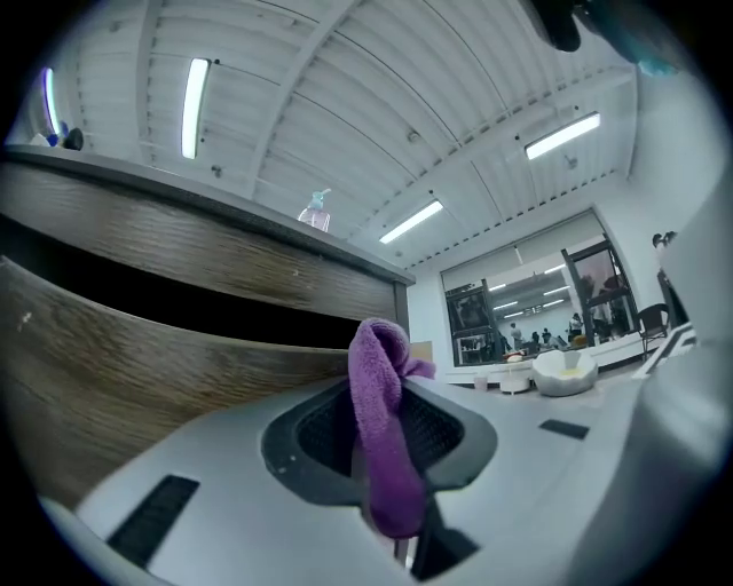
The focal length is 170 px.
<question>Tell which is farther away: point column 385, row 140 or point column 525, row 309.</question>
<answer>Point column 525, row 309.</answer>
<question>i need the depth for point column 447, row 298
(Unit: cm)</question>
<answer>375 cm.</answer>
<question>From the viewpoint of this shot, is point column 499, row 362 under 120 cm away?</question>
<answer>Nope.</answer>
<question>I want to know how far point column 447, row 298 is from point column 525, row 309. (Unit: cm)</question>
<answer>164 cm.</answer>
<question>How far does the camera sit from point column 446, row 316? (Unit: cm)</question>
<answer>360 cm.</answer>
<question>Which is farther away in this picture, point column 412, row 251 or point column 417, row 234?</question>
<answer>Point column 412, row 251.</answer>
